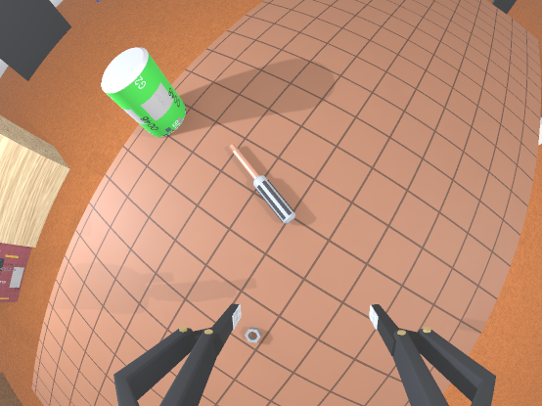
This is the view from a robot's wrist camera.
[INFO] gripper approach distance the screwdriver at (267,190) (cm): 12.1
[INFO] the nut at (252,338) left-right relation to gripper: left
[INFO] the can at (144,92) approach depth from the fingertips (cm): 6.6
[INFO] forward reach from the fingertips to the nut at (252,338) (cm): 9.4
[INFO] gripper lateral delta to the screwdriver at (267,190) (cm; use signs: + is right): -4.2
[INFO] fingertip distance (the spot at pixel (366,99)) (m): 0.284
